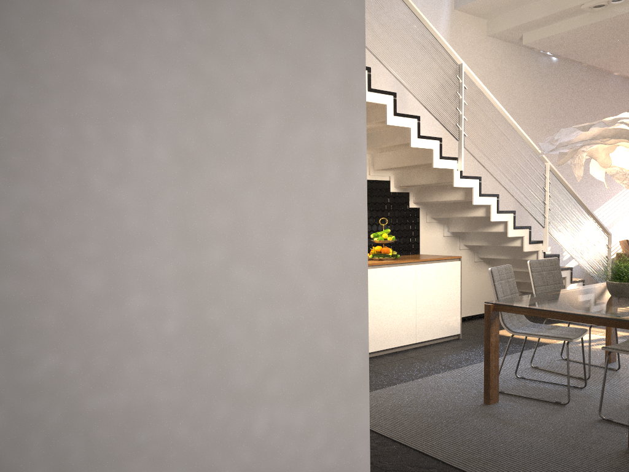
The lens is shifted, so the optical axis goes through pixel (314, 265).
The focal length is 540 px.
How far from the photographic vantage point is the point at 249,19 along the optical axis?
34cm

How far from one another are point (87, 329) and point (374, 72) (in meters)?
5.87

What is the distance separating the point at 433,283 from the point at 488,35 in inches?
134

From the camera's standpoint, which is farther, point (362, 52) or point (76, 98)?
point (362, 52)

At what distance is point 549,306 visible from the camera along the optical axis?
347 centimetres

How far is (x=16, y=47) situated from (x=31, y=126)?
37 mm

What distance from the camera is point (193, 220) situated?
12.6 inches

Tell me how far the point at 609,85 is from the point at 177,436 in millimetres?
10008

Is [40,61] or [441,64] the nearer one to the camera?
[40,61]

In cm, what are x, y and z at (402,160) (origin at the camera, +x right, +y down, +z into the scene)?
(88, -105, 542)

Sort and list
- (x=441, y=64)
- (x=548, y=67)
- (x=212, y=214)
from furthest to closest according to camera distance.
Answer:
(x=548, y=67)
(x=441, y=64)
(x=212, y=214)

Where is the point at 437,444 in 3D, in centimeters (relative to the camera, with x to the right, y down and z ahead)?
(70, 101, 309)

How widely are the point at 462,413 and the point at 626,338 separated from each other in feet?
10.3

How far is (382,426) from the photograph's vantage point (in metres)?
3.38

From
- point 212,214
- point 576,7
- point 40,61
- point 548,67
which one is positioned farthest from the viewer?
point 548,67

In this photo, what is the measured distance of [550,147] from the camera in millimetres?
3939

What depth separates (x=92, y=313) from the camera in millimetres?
290

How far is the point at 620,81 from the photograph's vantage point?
884cm

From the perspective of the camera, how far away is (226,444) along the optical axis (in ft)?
1.12

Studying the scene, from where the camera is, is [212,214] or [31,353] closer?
[31,353]

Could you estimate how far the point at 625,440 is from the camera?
3.10 metres

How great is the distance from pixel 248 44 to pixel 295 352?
0.66 feet

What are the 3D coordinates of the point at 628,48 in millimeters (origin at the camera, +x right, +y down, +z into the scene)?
(4025, -2787, 6968)
